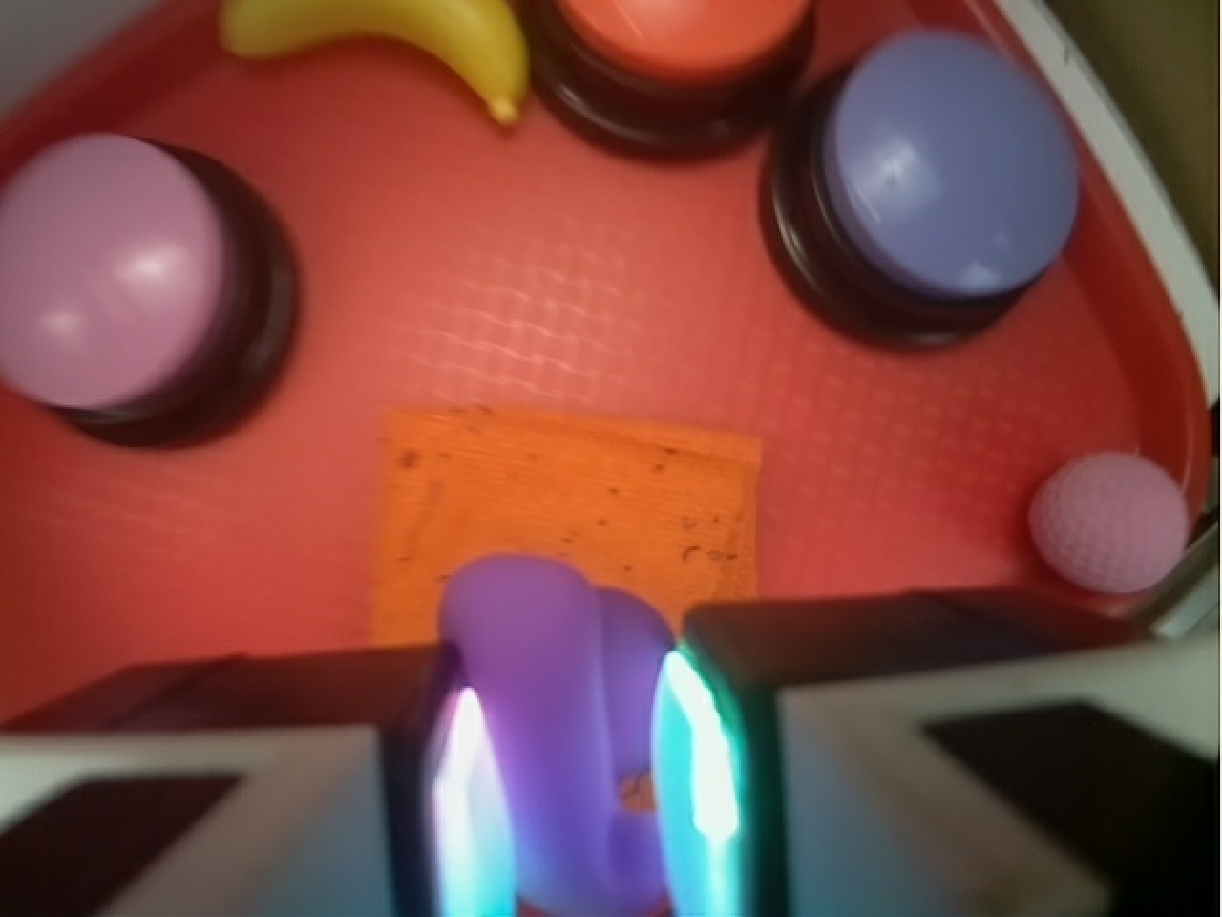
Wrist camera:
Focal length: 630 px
1. If the image were flipped vertically, which would be further left, the purple button seen at column 111, row 237 or the toy?
[A] the purple button [B] the toy
A
2. Sweeping your eyes across from the left edge, would the pink ball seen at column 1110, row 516 be seen before or after the midpoint?
[A] after [B] before
A
3. To start with the rightmost of the two items in the image, which should the arm pick up, the pink ball or the toy?
[A] the toy [B] the pink ball
B
